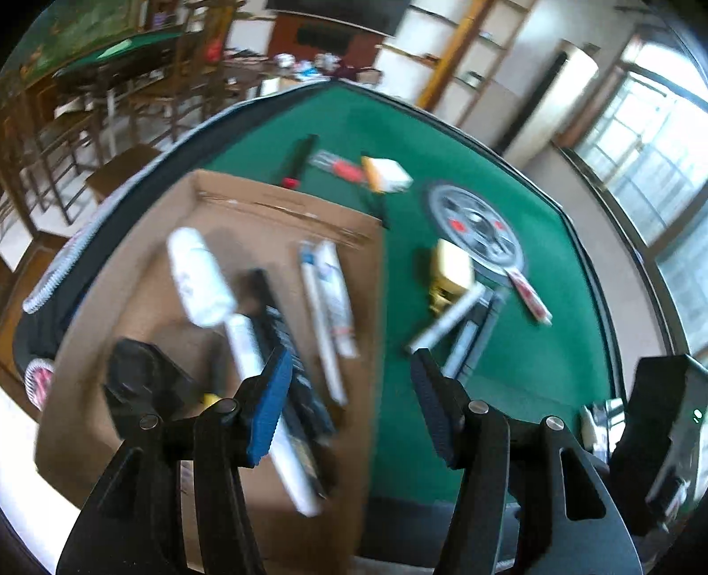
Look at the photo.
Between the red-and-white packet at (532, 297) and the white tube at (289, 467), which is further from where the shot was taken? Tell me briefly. The red-and-white packet, by depth.
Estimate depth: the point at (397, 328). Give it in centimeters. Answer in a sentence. It's roughly 25.4 cm from the lens.
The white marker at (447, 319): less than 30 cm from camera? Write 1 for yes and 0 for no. 1
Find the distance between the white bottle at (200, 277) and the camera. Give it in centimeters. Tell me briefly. About 17.6 cm from the camera.
